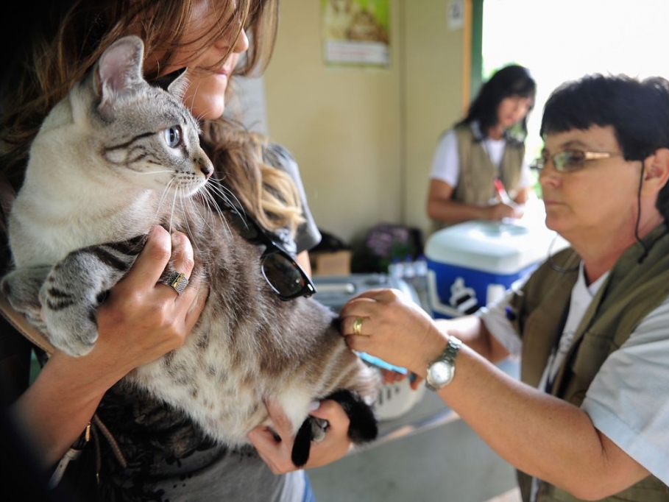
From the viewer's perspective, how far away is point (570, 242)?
1.14 metres

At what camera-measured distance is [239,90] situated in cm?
114

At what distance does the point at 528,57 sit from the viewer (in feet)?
8.30

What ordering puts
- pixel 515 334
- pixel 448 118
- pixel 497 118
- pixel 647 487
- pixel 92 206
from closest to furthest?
1. pixel 92 206
2. pixel 647 487
3. pixel 515 334
4. pixel 497 118
5. pixel 448 118

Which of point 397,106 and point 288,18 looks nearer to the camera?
point 288,18

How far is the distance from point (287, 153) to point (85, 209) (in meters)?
0.53

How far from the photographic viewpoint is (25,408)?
58 cm

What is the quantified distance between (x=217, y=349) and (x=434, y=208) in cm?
203

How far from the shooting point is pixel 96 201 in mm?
669

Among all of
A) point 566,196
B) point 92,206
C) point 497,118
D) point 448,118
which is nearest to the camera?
point 92,206

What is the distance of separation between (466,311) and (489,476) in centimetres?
76

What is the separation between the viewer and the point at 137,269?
1.99ft

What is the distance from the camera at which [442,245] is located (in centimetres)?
207

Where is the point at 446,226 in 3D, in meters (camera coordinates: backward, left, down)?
(-2.71, -0.72, -0.16)

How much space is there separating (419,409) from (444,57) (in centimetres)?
263

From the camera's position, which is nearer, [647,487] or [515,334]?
[647,487]

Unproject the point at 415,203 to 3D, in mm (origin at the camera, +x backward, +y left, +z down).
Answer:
(-3875, -745, -435)

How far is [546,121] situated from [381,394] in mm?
1230

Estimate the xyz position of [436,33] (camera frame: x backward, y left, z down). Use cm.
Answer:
(-330, -80, -170)

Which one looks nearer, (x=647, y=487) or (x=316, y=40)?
(x=647, y=487)

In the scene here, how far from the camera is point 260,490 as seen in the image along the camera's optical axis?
81 centimetres

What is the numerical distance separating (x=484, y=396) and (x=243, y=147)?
701mm

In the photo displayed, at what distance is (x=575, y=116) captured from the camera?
3.40 feet
